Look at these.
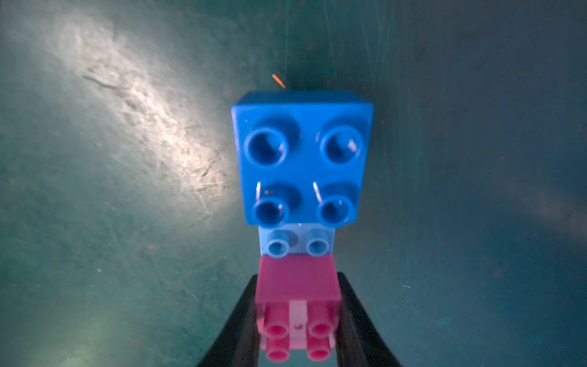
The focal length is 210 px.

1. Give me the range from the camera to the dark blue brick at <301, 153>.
Depth: 61 millimetres.
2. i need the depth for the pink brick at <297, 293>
Close to 77 millimetres.
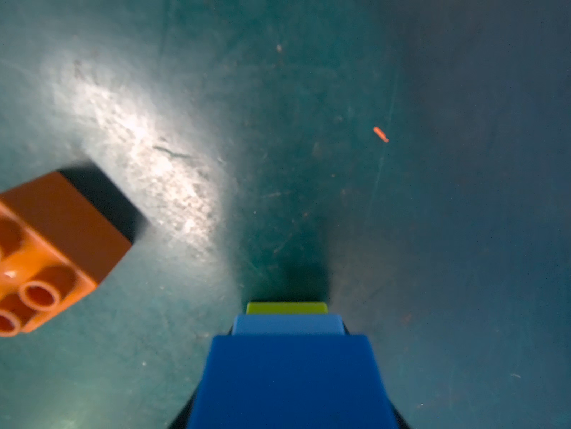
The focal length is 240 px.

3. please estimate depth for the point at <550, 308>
About 114 millimetres.
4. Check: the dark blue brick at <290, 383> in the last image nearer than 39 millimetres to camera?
No.
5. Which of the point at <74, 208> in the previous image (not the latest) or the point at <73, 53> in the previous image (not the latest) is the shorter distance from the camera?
The point at <73, 53> in the previous image (not the latest), by the look of it.
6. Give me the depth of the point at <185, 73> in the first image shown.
It's 75 millimetres away.
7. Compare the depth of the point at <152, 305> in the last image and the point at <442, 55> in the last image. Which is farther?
The point at <152, 305> in the last image is the farther one.
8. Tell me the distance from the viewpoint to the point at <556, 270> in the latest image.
Approximately 105 millimetres.
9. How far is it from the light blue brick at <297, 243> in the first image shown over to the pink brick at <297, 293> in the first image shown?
Straight line: 17 millimetres.
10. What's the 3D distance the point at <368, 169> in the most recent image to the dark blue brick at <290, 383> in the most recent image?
Roughly 62 millimetres.
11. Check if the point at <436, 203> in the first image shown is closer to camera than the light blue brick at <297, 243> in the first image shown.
No.
